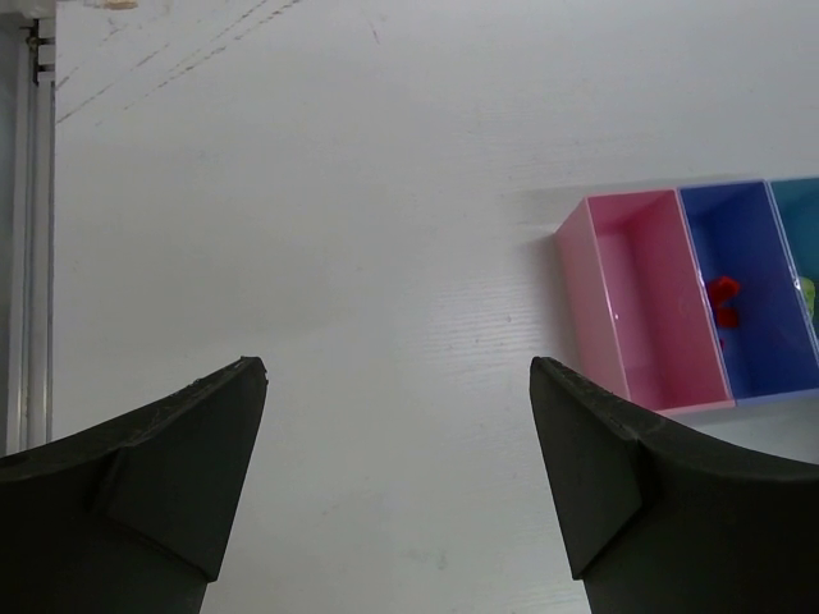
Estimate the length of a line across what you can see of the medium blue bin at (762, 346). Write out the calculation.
True span ≈ 17.1 cm
Edge pixels: (721, 184), (781, 393)
Span in the image = √((781 - 721)² + (393 - 184)²) = 217 px
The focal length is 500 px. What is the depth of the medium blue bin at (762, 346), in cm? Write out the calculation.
Depth = focal length × true span / span in the image = 500 × 17.1 / 217 = 39.4 cm
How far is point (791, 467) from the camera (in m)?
0.064
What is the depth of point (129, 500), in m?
0.081
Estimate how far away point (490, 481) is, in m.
0.390
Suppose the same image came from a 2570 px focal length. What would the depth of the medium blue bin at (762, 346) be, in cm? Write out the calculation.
Depth = focal length × true span / span in the image = 2570 × 17.1 / 217 = 202.5 cm
